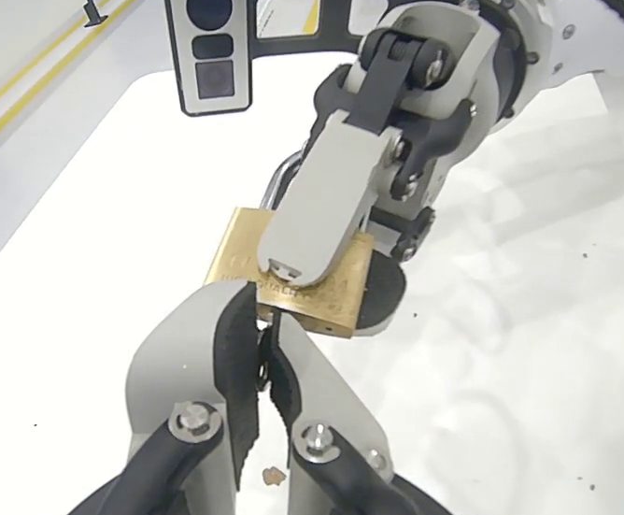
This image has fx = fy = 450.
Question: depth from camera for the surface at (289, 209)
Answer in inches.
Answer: 5.0

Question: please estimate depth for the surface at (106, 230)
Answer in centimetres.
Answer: 44.7

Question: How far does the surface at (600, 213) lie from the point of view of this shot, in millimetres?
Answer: 362

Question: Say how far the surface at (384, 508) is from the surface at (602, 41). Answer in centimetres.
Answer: 28.4

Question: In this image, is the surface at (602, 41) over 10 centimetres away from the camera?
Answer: Yes.

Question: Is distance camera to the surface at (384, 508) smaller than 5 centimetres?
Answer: No.

